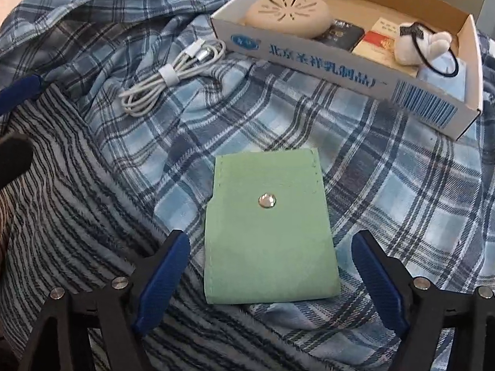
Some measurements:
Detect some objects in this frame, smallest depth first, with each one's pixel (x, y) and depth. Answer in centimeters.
green leather pouch: [268, 239]; 12.8 cm
white plush toy: [431, 45]; 13.8 cm
black electronic device: [342, 34]; 18.4 cm
white charging cable: [138, 100]; 19.6 cm

